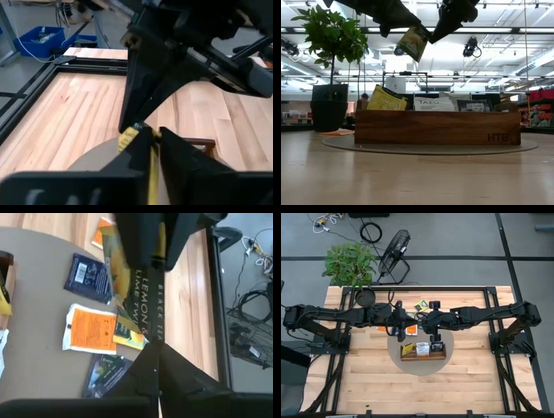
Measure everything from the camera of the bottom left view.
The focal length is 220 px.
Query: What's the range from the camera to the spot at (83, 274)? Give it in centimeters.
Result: 33.8 cm
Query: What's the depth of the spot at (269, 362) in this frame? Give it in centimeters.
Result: 123.0 cm
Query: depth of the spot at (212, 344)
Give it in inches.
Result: 17.9 in
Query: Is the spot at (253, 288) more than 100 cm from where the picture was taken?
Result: yes
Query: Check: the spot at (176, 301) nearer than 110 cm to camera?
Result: yes
